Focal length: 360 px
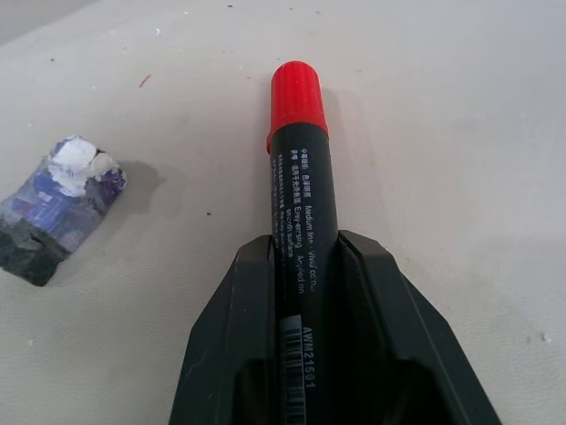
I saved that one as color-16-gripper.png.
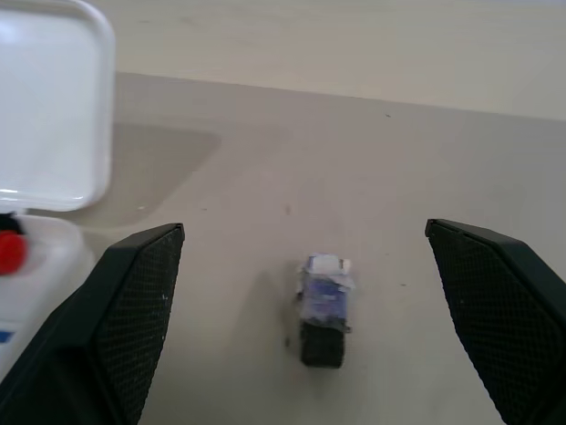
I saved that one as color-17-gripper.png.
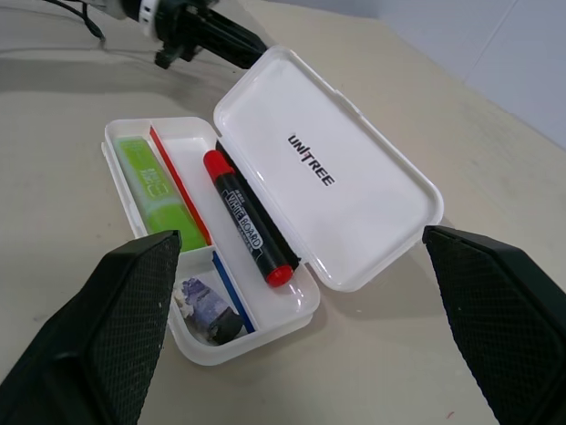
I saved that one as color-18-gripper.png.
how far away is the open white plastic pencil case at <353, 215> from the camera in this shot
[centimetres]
I'd say 23.9 centimetres.
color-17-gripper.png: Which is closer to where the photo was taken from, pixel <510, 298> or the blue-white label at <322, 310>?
Closer: pixel <510, 298>
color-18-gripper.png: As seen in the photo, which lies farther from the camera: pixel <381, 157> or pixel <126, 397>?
Pixel <381, 157> is the farther one.
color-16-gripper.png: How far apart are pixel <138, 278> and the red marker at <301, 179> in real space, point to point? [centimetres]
Estimated: 5.5 centimetres.
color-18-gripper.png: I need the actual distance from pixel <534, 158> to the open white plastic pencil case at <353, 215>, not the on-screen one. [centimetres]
About 39.9 centimetres, straight-line.
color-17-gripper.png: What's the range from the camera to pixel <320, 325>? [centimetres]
It's about 13.7 centimetres away.
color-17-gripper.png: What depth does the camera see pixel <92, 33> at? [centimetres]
Its depth is about 17.2 centimetres.
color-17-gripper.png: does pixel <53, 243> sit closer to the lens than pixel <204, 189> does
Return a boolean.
true
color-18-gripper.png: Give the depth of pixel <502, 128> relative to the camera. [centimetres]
The depth is 54.5 centimetres.
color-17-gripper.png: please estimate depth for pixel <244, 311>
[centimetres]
Pixel <244, 311> sits about 14.2 centimetres away.
